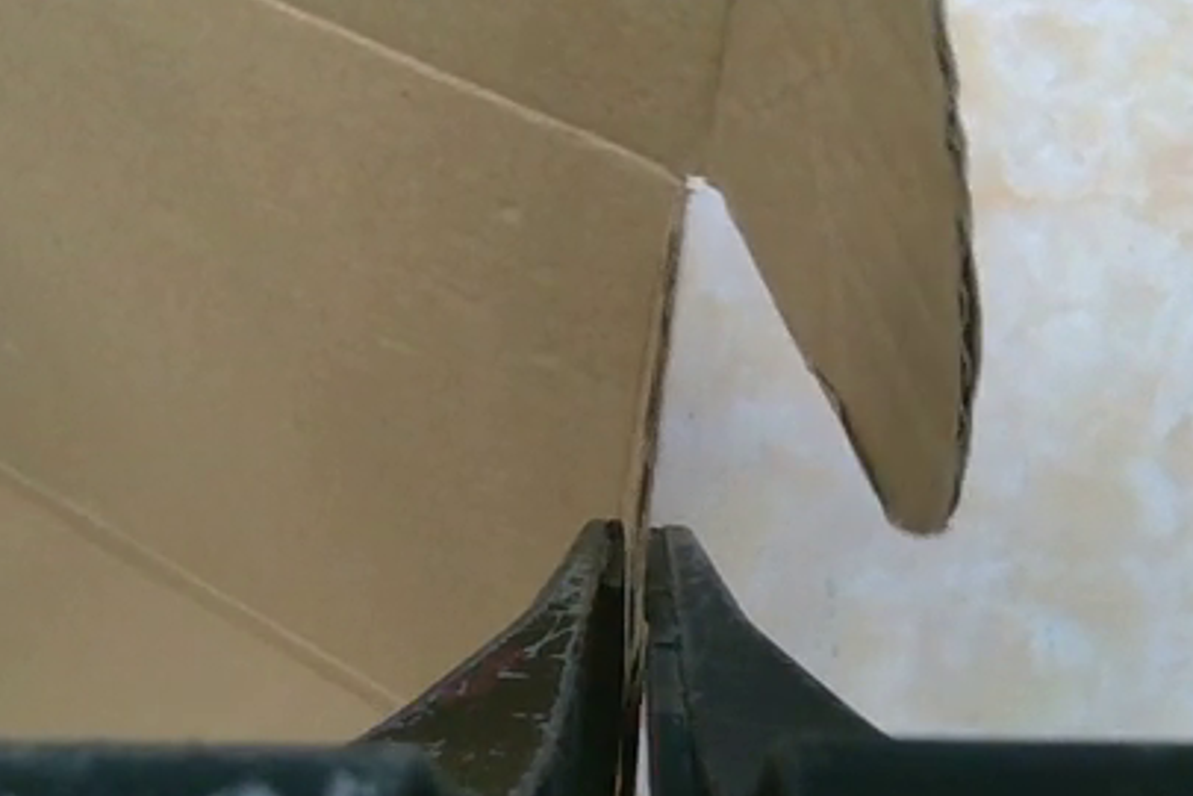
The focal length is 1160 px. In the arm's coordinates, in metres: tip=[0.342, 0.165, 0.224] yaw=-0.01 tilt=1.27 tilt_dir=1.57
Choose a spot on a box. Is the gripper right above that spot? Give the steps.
Box: pixel (225, 81)
Going straight down, the gripper lands at: (640, 746)
Gap right in the image ≈ -0.059 m
Gap up in the image ≈ 0.069 m
Image right, in the arm's axes = (cos(yaw), sin(yaw)) = (cos(-0.01), sin(-0.01)) = (1.000, -0.010)
Image up, in the arm's axes = (-sin(yaw), cos(yaw)) = (0.010, 1.000)
Move = gap right × image right + gap up × image up = -0.059 × (1.000, -0.010) + 0.069 × (0.010, 1.000) = (-0.058, 0.070) m
Goal = tip + move = (0.342, 0.165) + (-0.058, 0.070) = (0.284, 0.235) m
Distance to move = √((-0.058)² + 0.070²) = 0.091 m
Lined up (within 0.02 m)? 0.091 ≥ 0.02, so no
